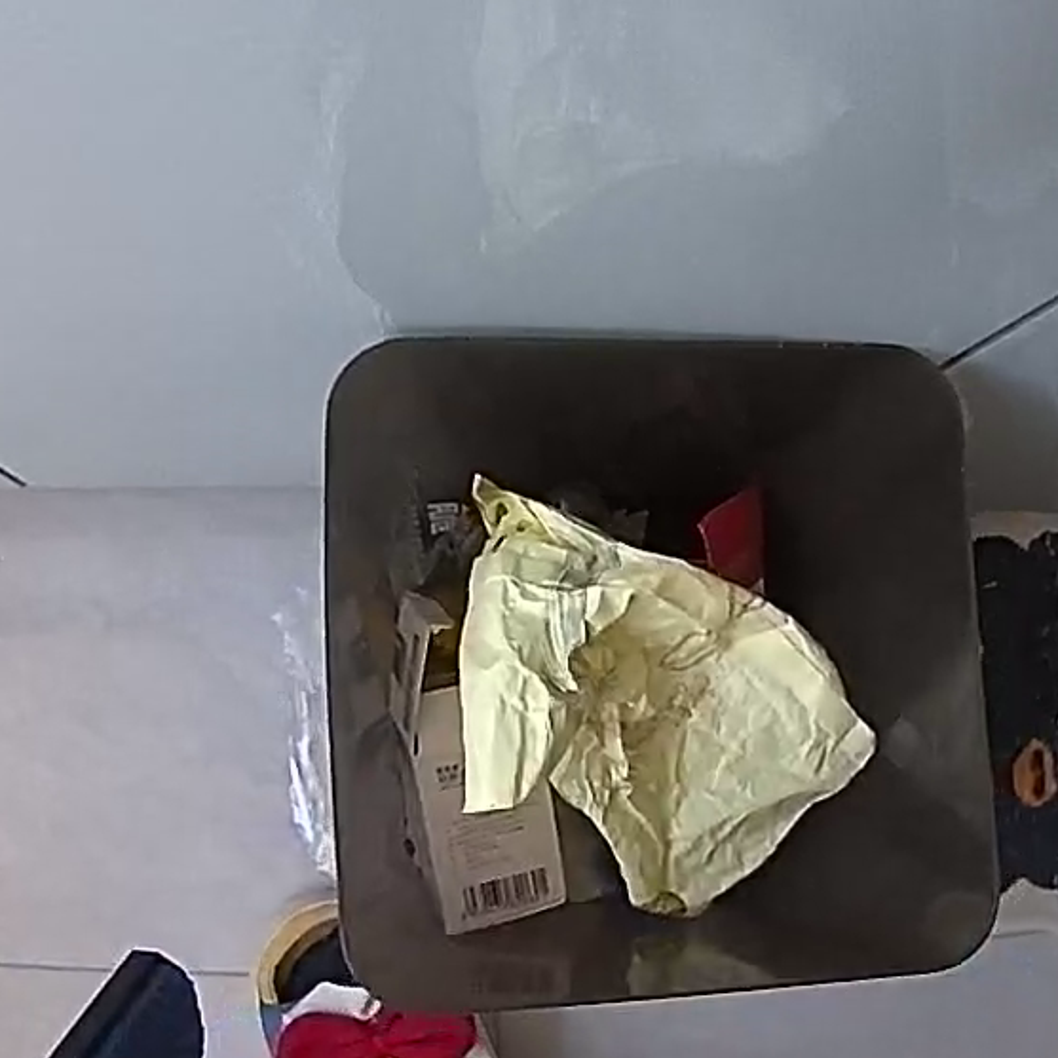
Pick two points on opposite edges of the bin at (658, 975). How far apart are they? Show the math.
Actual span ≈ 20.1 cm
Edges: (325, 685), (978, 632)
Span in the image = √((978 − 325)² + (685 − 632)²) = 655 px
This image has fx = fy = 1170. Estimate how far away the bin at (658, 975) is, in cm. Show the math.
Depth = focal length × actual span / span in the image = 1170 × 20.1 / 655 = 35.9 cm
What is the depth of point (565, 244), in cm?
27.7
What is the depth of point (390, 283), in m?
0.302
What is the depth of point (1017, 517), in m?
0.768
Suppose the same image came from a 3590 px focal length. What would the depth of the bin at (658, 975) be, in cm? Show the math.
Depth = focal length × actual span / span in the image = 3590 × 20.1 / 655 = 110.2 cm
